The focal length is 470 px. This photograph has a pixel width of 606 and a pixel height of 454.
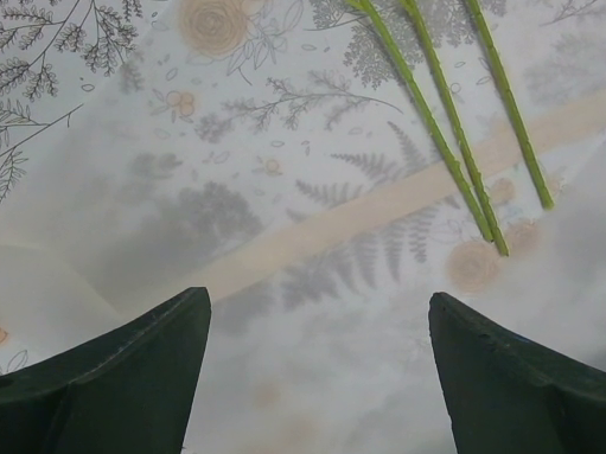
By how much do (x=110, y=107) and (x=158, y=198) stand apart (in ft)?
0.199

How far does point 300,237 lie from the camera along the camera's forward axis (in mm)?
312

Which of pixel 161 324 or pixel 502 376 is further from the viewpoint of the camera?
pixel 161 324

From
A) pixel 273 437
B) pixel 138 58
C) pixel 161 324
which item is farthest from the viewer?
pixel 273 437

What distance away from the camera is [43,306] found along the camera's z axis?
30.2 cm

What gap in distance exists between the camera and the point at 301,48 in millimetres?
292

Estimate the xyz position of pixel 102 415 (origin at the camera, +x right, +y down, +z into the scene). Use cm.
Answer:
(-3.4, 3.2, 7.9)

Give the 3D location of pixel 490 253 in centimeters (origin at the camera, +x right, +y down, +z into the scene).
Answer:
(13.5, 1.9, 32.8)

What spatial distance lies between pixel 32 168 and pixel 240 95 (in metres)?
0.134

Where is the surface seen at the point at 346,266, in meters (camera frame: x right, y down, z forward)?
(0.030, 0.027, 0.319)

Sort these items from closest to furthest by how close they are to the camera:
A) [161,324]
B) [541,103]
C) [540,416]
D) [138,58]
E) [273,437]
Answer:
[540,416] < [161,324] < [138,58] < [541,103] < [273,437]

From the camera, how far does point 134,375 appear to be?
0.093m

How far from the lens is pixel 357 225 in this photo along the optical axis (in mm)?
315

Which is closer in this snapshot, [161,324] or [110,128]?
[161,324]

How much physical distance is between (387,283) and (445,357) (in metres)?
0.198

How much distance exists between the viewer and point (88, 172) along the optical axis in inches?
11.48

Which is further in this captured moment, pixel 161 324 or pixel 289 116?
pixel 289 116

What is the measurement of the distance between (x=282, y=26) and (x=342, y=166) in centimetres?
9.3

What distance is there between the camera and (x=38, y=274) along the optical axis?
29.8 centimetres

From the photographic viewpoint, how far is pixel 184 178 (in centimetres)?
29.8

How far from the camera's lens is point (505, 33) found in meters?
0.303

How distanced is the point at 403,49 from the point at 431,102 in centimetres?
3.8

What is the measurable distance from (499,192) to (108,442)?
0.302 metres
